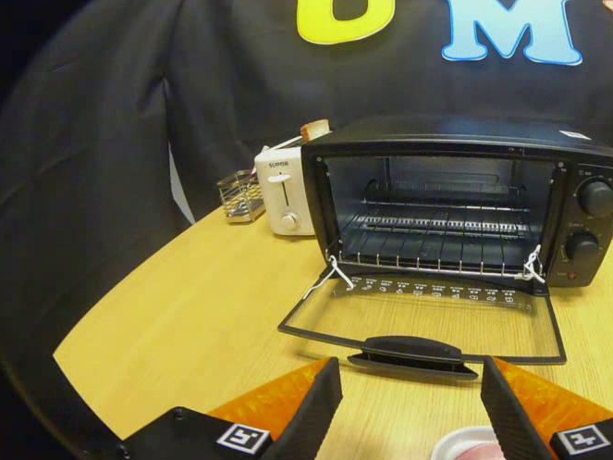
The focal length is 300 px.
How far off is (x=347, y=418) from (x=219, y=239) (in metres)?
0.490

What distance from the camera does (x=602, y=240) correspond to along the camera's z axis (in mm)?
188

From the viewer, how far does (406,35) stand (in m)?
0.545

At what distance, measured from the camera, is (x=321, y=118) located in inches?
29.13

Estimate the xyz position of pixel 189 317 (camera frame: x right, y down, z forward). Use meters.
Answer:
(-0.189, 0.140, 0.404)

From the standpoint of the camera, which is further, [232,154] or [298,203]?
[232,154]

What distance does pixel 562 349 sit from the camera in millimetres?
170

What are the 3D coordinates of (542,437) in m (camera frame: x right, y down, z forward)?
(0.061, 0.074, 0.046)

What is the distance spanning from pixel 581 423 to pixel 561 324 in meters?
0.248

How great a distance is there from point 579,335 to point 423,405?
18.3cm

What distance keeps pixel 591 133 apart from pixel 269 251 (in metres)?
0.799

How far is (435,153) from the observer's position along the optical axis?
259mm

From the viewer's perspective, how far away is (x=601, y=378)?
13.2cm

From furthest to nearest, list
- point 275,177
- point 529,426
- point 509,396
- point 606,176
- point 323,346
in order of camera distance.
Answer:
point 275,177 > point 323,346 > point 606,176 > point 509,396 > point 529,426

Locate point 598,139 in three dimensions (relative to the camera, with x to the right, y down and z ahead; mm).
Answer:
(679, -284, 431)

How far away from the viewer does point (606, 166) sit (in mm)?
160

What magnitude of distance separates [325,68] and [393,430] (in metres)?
0.817

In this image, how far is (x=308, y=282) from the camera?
1.332ft

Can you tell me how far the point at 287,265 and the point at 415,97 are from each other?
52.9cm

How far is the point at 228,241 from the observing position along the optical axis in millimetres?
600

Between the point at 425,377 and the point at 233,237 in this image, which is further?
the point at 233,237

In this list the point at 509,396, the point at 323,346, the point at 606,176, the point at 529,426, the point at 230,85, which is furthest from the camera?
the point at 230,85

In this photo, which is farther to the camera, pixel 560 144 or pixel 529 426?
pixel 560 144
